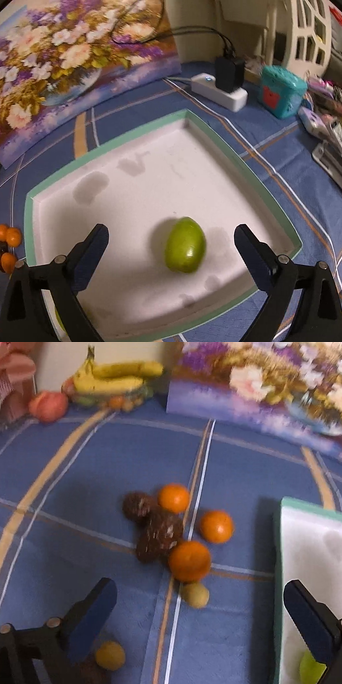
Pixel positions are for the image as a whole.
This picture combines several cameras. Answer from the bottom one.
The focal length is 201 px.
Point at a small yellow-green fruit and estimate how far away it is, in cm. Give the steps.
Location: (195, 594)
Endpoints: (186, 602), (204, 585)
Apparent size = sqrt((204 - 186)**2 + (602 - 585)**2) = 25 px
Physical size ~ 2.2 cm
Distance from the camera = focal length * physical size / apparent size = 201 * 2.2 / 25 = 17.7 cm
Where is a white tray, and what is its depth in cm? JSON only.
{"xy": [280, 552], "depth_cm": 19.2}
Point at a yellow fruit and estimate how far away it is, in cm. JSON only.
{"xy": [110, 655], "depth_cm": 12.4}
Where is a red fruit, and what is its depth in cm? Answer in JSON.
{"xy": [47, 401], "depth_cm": 28.0}
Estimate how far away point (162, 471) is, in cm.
26.5
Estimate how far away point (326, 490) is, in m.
0.294
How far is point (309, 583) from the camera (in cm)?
20.3
